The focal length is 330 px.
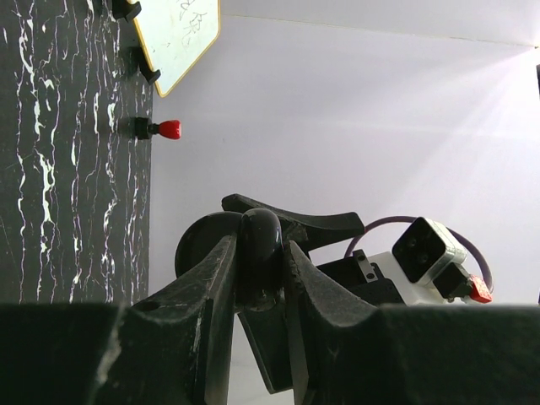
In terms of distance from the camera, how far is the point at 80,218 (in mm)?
381

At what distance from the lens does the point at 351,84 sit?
2.595 feet

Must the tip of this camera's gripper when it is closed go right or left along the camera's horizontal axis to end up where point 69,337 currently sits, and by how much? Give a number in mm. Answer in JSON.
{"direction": "left", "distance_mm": 17}

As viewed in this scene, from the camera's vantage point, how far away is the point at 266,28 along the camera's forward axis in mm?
783

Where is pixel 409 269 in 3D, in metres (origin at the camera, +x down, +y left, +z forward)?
(0.050, -0.113, 0.255)

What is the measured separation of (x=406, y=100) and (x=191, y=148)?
1.727ft

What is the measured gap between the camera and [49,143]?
310 millimetres

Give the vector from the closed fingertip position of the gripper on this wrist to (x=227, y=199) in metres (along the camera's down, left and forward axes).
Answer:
(-0.022, 0.024, 0.086)

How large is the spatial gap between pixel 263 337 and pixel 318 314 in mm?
134

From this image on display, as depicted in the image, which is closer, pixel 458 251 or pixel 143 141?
pixel 458 251

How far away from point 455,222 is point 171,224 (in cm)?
66.8

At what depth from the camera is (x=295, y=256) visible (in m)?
0.12

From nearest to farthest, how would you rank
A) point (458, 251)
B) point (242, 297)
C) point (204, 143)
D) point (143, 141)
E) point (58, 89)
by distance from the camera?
1. point (242, 297)
2. point (458, 251)
3. point (58, 89)
4. point (143, 141)
5. point (204, 143)

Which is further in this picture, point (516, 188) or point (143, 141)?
point (516, 188)

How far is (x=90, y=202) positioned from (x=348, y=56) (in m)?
0.67

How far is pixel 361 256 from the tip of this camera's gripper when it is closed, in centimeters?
15.0

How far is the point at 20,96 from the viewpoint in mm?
268

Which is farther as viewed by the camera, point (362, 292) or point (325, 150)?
point (325, 150)

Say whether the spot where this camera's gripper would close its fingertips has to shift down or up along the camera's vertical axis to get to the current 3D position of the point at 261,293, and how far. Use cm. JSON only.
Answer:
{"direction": "down", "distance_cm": 1.8}

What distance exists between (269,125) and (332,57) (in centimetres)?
22.7

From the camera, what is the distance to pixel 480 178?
79.6 centimetres

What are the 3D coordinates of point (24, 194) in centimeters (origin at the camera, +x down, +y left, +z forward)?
(-0.9, 20.1, 27.5)

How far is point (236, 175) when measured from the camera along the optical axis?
76.0cm

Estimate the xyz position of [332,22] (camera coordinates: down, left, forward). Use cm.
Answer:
(-43.8, -16.4, 78.8)

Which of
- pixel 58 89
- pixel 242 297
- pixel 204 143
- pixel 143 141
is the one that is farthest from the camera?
pixel 204 143

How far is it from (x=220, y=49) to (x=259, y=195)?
1.164ft

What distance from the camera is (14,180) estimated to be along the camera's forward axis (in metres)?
0.26
